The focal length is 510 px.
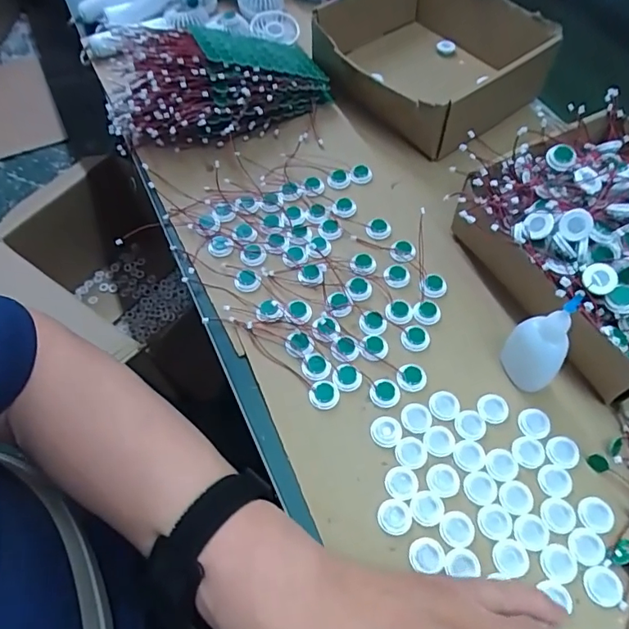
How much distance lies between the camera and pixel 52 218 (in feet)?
4.126

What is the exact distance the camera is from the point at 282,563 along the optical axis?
27.3 cm

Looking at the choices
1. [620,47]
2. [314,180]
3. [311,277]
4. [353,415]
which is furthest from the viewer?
[620,47]

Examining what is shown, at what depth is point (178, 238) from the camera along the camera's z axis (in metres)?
0.473

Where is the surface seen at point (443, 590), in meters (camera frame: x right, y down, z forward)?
(0.070, 0.151, 0.279)

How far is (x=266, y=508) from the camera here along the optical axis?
0.970 ft

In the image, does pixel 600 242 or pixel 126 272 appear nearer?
pixel 600 242

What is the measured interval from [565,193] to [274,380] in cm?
27.1

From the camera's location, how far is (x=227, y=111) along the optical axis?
0.504m

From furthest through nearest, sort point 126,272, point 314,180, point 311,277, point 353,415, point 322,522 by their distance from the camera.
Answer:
point 126,272
point 314,180
point 311,277
point 353,415
point 322,522

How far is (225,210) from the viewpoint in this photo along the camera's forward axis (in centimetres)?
48.7

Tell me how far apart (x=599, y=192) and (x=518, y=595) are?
295 mm

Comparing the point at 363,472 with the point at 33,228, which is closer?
the point at 363,472

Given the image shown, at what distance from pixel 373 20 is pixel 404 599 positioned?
1.970 feet

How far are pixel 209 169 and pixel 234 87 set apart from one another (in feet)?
0.274

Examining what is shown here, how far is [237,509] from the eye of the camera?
11.23 inches

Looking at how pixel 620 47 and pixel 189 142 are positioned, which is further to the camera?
pixel 620 47

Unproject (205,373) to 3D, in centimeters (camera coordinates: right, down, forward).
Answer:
(-21.4, 11.5, 100.0)

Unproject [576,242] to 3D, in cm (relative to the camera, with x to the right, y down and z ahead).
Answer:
(19.4, -5.4, 37.8)

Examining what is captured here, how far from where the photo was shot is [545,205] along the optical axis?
39.0 centimetres

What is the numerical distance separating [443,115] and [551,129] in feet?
0.320

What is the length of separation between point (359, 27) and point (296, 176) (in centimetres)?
23.2

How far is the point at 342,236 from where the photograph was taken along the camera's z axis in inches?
18.84
